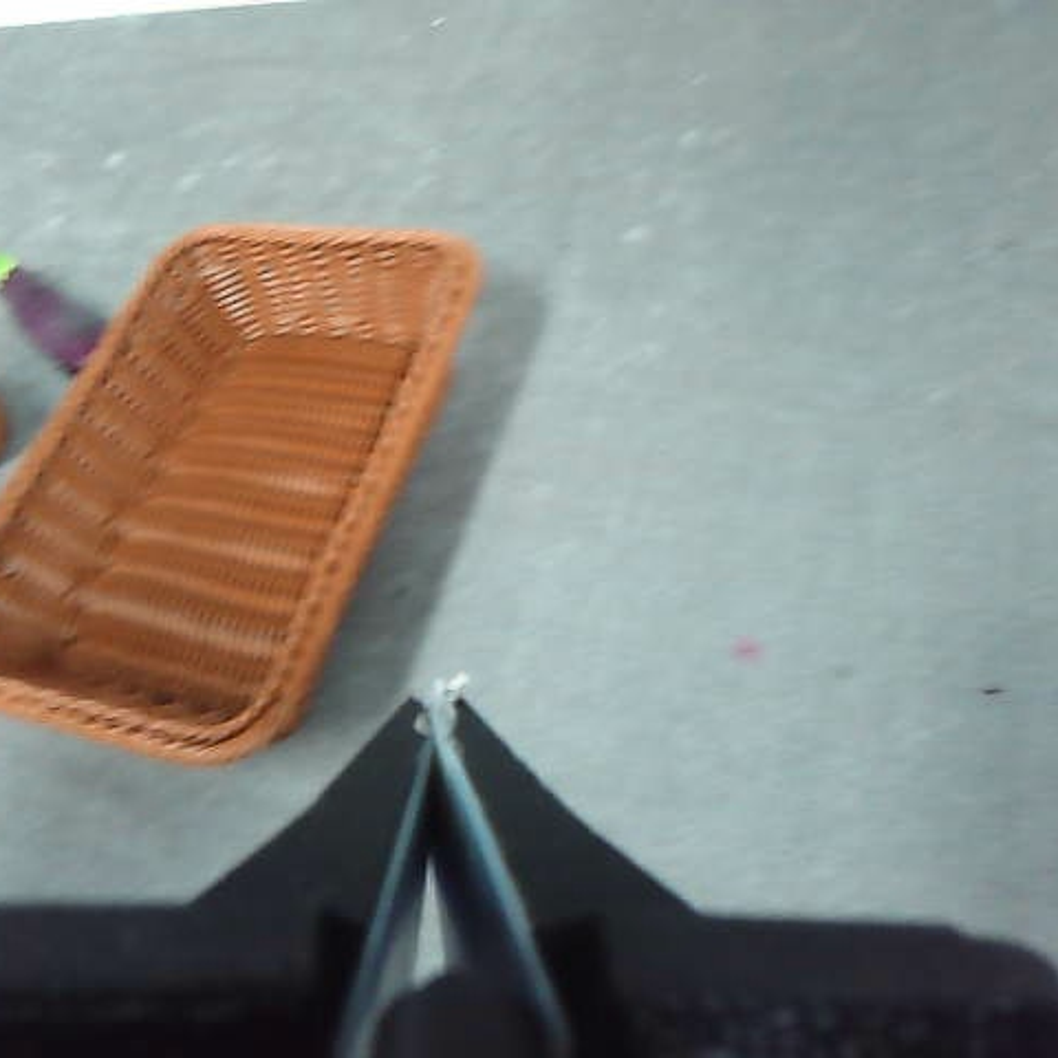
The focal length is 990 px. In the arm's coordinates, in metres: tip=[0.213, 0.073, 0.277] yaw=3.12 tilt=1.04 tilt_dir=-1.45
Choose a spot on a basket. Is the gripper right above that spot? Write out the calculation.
Basket: pixel (223, 499)
Where the gripper would land: below the image
Offset right in the image ≈ -0.179 m
Offset up in the image ≈ 0.267 m
Image right, in the arm's axes = (cos(yaw), sin(yaw)) = (cos(3.12), sin(3.12)) = (-1.000, 0.022)
Image up, in the arm's axes = (-sin(yaw), cos(yaw)) = (-0.022, -1.000)
Move = offset right × image right + offset up × image up = -0.179 × (-1.000, 0.022) + 0.267 × (-0.022, -1.000) = (0.173, -0.271) m
Target = tip + move = (0.213, 0.073) + (0.173, -0.271) = (0.386, -0.198) m
Length of the move = √(0.173² + (-0.271)²) = 0.322 m
Lined up (within 0.02 m)? 0.322 ≥ 0.02, so no
